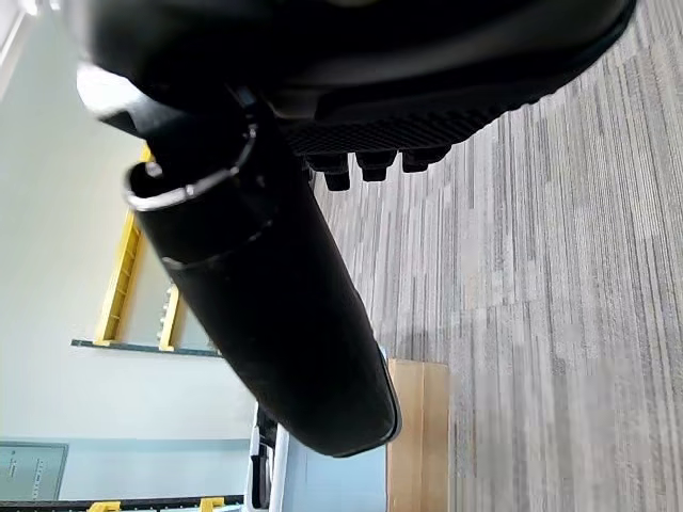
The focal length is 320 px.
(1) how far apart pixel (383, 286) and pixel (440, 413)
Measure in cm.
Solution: 63.0 cm.
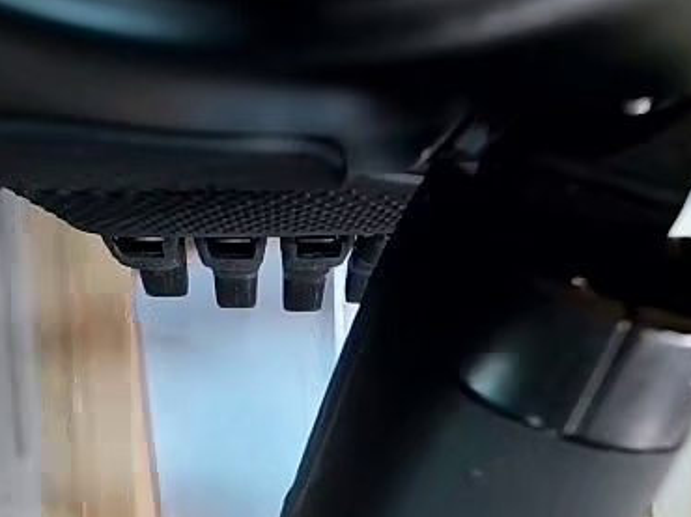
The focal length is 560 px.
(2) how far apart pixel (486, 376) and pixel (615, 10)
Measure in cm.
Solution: 2.9 cm.
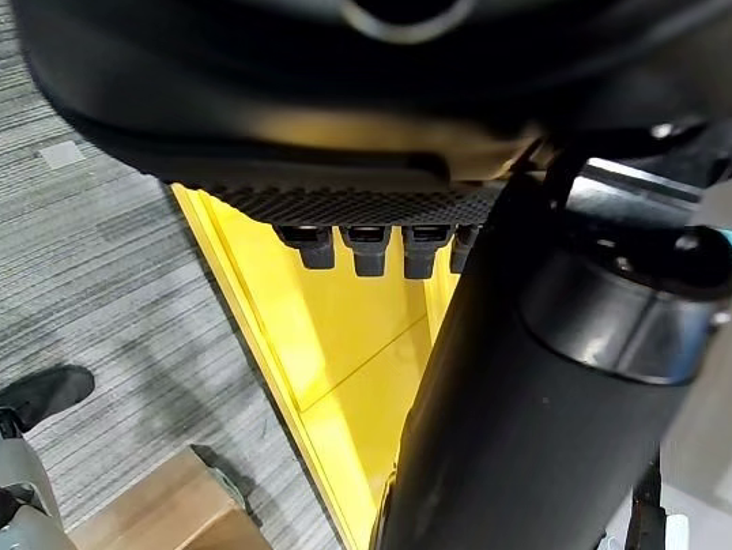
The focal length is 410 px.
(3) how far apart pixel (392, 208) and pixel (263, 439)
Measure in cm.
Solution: 100.2 cm.
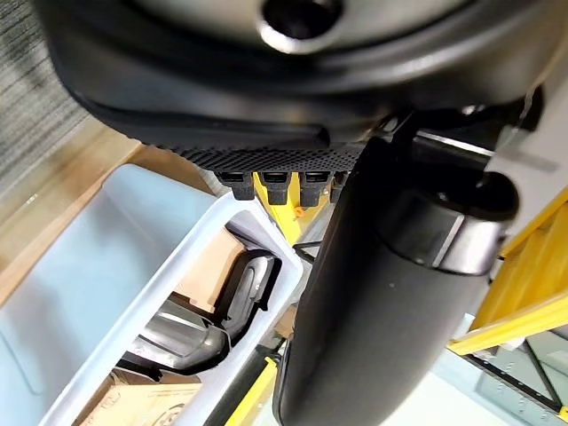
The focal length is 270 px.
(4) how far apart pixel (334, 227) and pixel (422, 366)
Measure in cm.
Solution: 3.7 cm.
